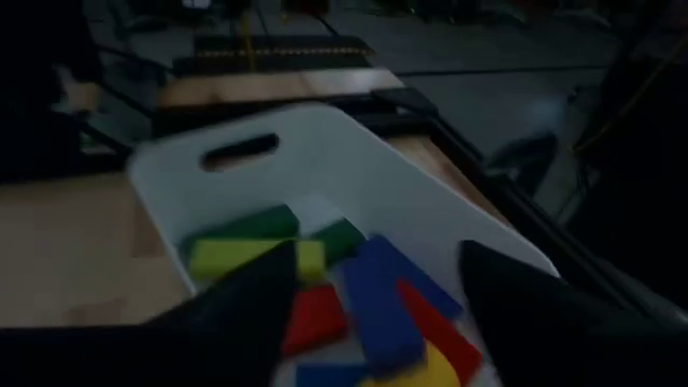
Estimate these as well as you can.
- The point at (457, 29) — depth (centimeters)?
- 374.6 cm.
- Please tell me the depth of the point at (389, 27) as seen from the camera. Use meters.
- 3.569 m.
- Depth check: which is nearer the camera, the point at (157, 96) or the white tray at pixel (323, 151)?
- The white tray at pixel (323, 151).
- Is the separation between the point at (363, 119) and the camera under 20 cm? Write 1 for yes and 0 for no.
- 0
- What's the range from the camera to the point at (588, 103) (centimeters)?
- 258.0 cm.
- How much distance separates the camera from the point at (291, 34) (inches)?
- 116.2 in.
